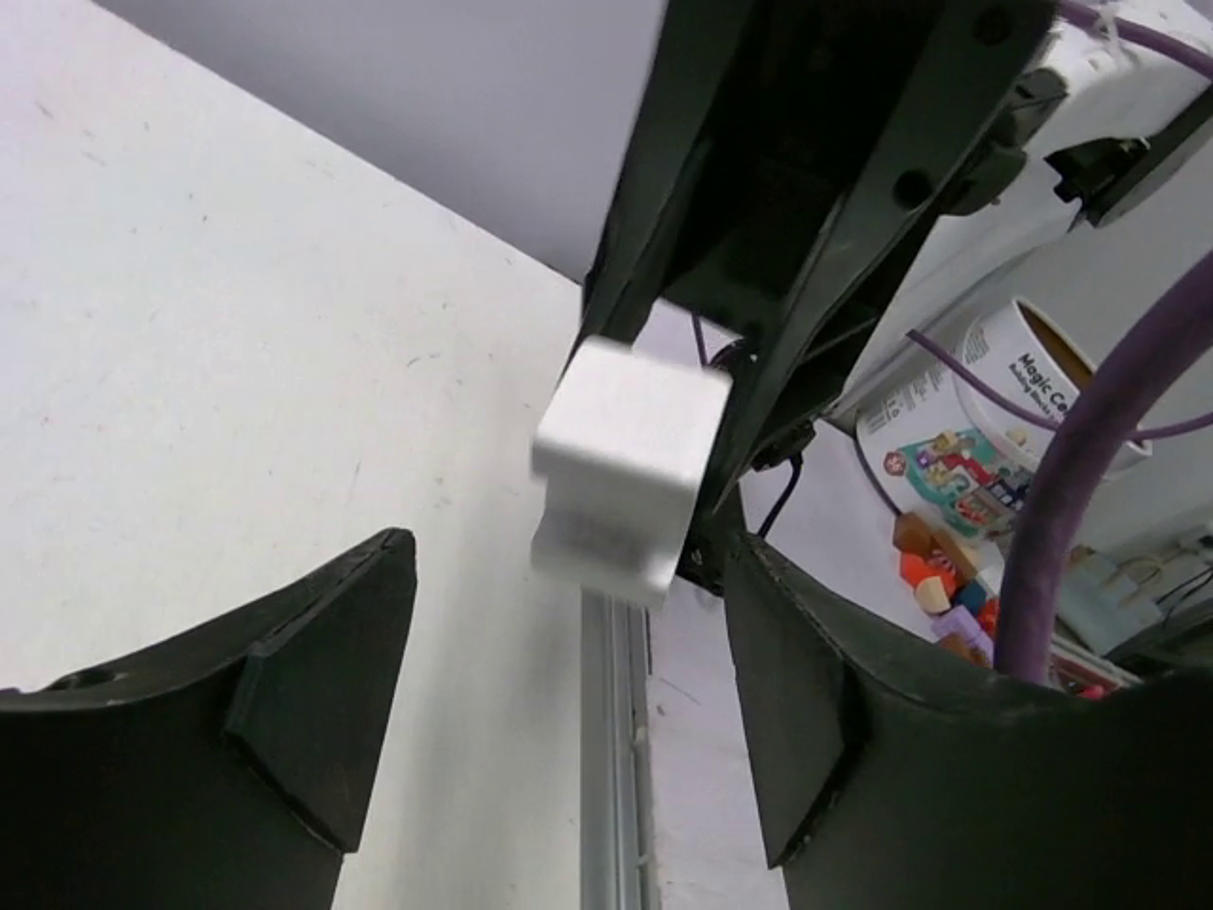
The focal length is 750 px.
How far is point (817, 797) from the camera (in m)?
0.087
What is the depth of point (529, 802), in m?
0.363
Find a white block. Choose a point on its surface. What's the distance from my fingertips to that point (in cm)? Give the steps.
Where the fingertips would meet: at (565, 546), depth ≈ 14.9 cm
White block: at (626, 435), depth ≈ 13.3 cm
Forward = object depth − fingertip depth = 13.3 − 14.9 = -1.6 cm
Right of the fingertips ≈ 1.1 cm
Down from the fingertips ≈ -2.2 cm
Total distance = √(forward² + right² + down²) = √((-1.6)² + 1.1² + (-2.2)²) = 2.9 cm
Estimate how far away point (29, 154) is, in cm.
43.4
